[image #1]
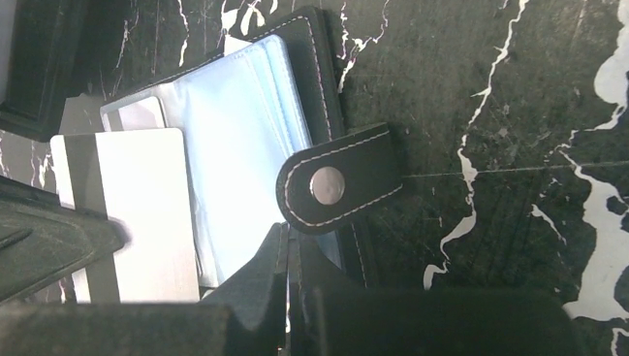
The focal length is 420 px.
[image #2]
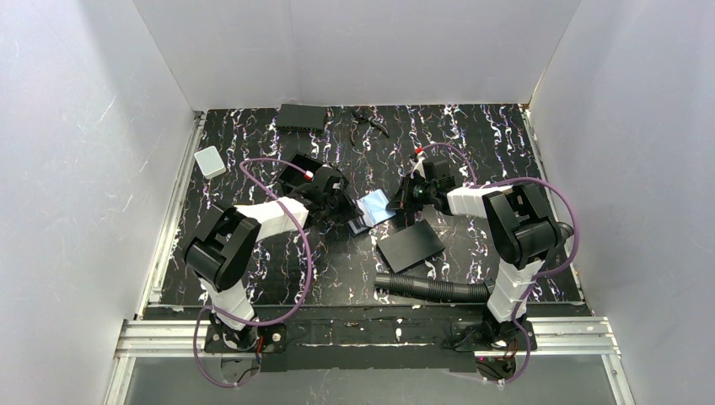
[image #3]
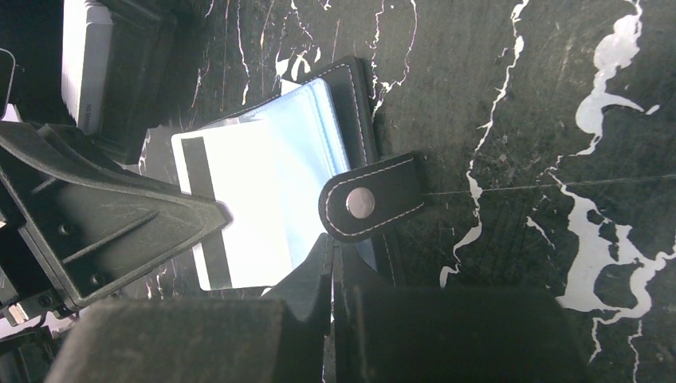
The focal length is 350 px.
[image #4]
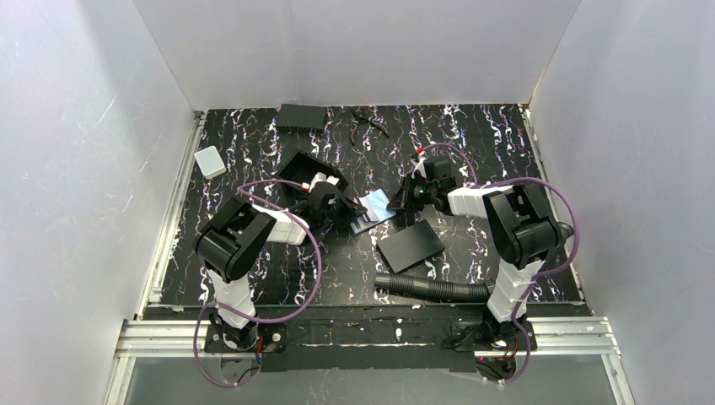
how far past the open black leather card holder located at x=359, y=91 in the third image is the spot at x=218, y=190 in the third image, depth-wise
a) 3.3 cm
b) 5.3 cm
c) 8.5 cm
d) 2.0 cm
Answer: b
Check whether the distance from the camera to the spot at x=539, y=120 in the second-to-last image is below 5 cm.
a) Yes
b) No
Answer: b
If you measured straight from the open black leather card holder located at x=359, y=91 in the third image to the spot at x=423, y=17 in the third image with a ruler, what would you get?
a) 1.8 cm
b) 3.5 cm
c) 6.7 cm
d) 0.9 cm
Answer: b
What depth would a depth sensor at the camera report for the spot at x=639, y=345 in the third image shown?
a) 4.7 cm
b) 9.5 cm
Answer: b
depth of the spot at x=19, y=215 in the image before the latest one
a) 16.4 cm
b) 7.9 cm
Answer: a
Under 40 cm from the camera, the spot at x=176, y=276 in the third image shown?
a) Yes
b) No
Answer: a
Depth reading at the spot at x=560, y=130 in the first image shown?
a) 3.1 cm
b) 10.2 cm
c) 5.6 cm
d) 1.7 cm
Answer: b
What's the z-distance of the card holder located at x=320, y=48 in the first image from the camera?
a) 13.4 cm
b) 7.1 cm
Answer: a
